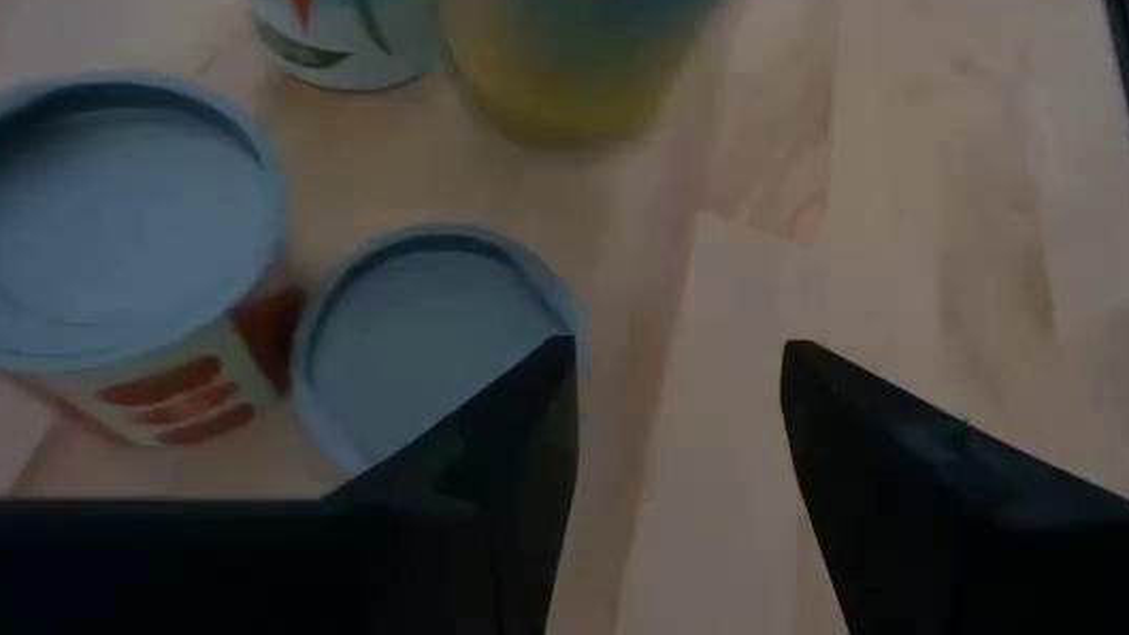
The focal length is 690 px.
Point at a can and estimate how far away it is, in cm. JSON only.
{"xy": [122, 295], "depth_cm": 12.8}
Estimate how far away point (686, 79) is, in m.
0.262
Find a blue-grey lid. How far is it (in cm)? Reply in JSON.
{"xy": [444, 303], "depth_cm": 17.0}
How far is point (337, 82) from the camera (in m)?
0.217
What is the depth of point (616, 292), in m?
0.213
